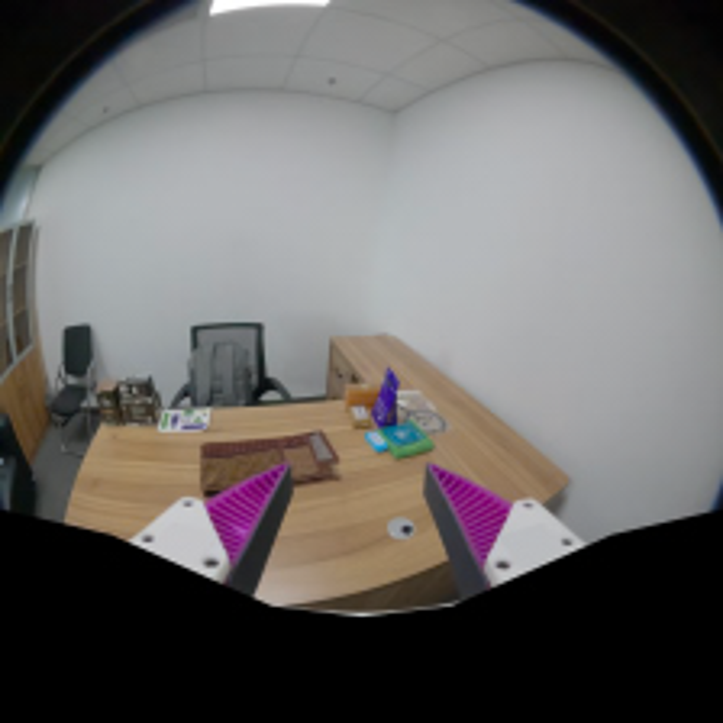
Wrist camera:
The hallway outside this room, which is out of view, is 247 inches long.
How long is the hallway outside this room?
The hallway is 247 inches long.

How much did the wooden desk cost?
Can't tell from the photo

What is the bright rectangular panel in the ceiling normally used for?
Lighting the room

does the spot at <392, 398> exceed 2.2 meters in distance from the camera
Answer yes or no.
No.

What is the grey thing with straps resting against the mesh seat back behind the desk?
A backpack

